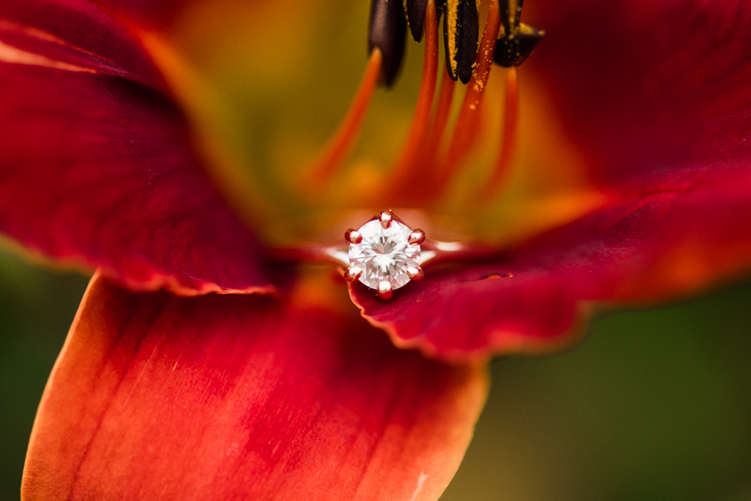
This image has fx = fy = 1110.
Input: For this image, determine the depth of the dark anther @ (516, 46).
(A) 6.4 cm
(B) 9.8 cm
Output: B
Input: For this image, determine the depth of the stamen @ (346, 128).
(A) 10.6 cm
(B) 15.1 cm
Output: A
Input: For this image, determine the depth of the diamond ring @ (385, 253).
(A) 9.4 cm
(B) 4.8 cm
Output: A
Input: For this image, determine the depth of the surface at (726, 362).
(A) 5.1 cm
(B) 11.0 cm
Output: B
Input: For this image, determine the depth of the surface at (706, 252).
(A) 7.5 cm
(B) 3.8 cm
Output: A
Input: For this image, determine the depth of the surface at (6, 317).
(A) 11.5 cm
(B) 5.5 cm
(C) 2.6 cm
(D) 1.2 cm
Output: A
